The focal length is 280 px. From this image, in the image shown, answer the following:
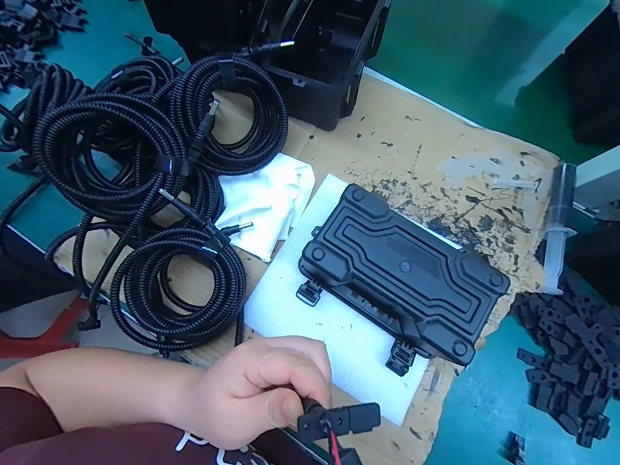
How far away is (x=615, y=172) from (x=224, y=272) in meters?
0.419

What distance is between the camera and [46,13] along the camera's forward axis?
403 millimetres

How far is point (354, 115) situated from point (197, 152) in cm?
20.7

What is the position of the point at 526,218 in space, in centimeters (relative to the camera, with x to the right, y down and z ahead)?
(26.4, -1.7, 34.3)

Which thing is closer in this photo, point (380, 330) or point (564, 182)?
point (380, 330)

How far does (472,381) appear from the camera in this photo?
0.302 meters

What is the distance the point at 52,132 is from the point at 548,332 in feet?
1.712

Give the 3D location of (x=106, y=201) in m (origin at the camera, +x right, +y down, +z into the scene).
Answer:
(-0.195, -0.030, 0.270)

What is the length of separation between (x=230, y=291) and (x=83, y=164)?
19.9 centimetres

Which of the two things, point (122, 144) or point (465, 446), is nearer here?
point (465, 446)

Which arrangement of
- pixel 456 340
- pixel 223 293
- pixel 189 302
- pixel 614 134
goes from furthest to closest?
pixel 614 134
pixel 189 302
pixel 223 293
pixel 456 340

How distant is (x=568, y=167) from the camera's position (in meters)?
0.344

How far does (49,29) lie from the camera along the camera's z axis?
1.340ft

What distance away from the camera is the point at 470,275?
0.777ft

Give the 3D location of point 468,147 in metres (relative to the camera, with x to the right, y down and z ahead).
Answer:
(0.206, -0.110, 0.366)

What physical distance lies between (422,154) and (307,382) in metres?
0.310

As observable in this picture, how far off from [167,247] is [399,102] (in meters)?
0.342

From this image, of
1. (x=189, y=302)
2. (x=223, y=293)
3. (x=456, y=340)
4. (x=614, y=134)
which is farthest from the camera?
(x=614, y=134)

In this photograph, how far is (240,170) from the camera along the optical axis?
1.093ft

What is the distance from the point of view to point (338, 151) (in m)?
0.367

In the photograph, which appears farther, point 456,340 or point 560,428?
point 560,428

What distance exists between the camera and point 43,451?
17.5 cm

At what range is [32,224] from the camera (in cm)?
39.2
